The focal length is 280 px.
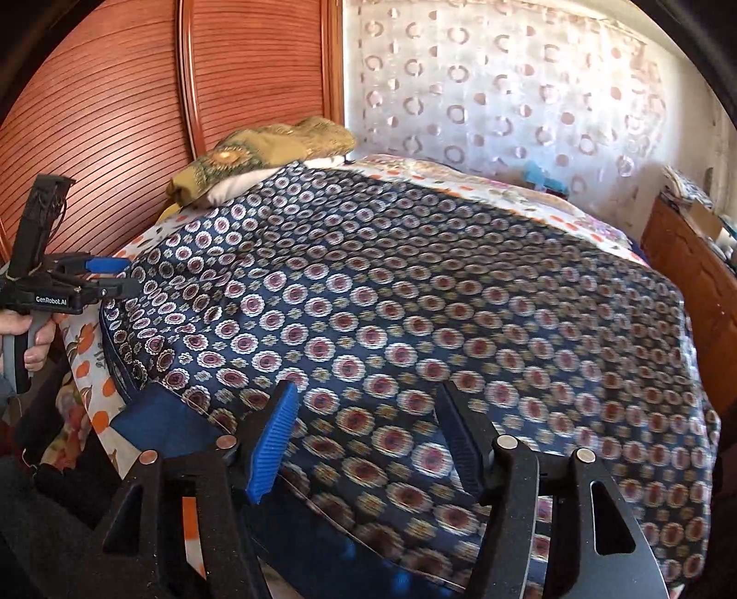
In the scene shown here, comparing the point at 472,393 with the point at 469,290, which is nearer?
the point at 472,393

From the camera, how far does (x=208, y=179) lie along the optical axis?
0.273m

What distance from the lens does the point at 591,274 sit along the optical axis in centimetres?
20.5

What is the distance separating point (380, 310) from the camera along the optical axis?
17.9cm

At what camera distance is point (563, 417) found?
123 millimetres

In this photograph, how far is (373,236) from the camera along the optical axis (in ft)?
0.782

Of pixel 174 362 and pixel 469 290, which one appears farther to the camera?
pixel 469 290

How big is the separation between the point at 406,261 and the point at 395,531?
0.585 ft

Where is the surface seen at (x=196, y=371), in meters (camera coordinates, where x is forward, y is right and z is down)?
(0.142, -0.100, 0.033)

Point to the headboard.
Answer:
[115,115]

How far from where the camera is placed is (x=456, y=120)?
1.546 meters

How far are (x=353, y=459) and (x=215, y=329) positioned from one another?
4.65 inches

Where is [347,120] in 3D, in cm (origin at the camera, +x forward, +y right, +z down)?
(189.0, -17.2, -153.3)

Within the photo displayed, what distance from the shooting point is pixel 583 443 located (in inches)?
4.33

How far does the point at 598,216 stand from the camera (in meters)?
1.378

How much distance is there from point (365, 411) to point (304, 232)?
17.5cm

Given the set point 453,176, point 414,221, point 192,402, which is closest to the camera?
point 192,402

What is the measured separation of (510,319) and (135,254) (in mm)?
416
